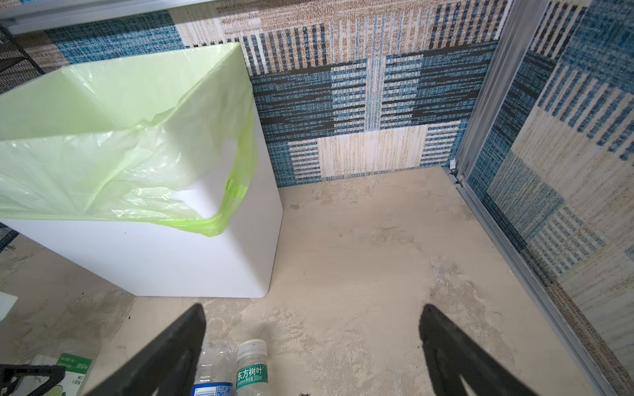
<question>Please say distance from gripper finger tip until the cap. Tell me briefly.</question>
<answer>It's 0.273 m.</answer>
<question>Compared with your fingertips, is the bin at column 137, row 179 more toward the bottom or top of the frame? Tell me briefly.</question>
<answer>The bin at column 137, row 179 is nearer the top of the frame than the fingertips.</answer>
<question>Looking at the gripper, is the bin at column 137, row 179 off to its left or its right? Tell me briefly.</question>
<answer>The answer is left.</answer>
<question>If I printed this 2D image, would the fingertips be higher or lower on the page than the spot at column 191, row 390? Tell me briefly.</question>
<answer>The fingertips are higher in the 2D image.</answer>
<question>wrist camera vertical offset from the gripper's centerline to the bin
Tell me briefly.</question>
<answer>Around 0.013 m up, I think.</answer>
